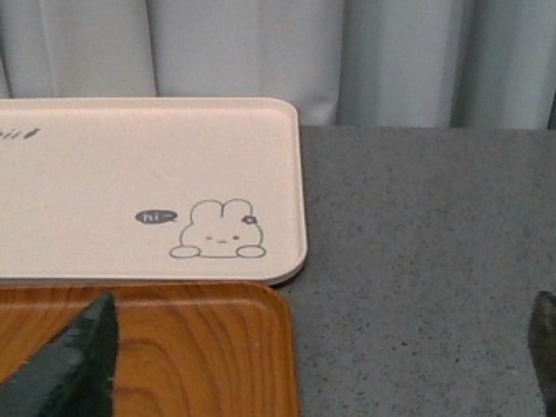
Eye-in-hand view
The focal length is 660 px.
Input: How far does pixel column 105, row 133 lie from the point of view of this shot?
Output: About 61.3 cm.
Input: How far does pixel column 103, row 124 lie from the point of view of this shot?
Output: About 62.7 cm.
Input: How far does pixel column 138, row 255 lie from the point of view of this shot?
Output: About 47.4 cm.
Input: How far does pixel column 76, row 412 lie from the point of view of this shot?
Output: About 8.6 cm.
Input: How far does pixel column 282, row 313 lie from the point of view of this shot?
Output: About 41.8 cm.
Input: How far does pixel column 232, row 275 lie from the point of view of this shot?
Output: About 45.6 cm.
